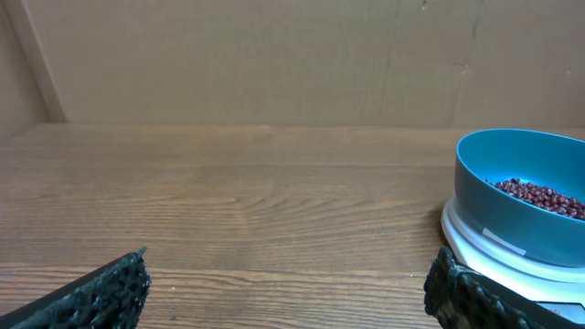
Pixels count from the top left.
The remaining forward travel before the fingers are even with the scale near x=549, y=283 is 0.113 m.
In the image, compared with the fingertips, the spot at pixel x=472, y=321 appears lower.
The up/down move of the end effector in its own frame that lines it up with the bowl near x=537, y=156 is 0.067 m down.
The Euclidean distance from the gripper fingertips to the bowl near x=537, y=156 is 0.374 m.
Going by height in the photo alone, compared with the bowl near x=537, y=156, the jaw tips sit lower.
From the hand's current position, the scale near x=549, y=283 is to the right.
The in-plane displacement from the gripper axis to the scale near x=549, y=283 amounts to 0.222 m to the right and 0.131 m down.
